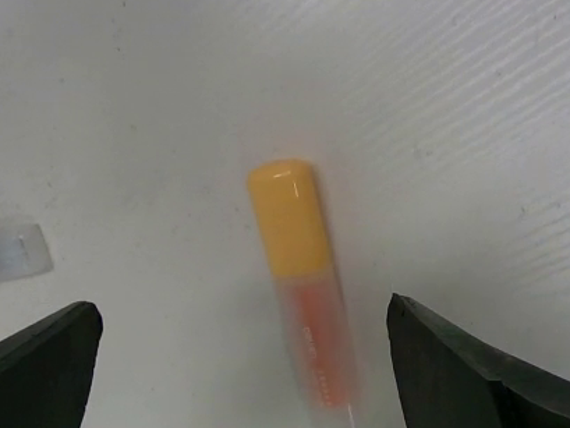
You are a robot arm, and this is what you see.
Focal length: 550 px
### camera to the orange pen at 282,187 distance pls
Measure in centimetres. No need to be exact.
20 cm

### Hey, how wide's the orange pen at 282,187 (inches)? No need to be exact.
1 in

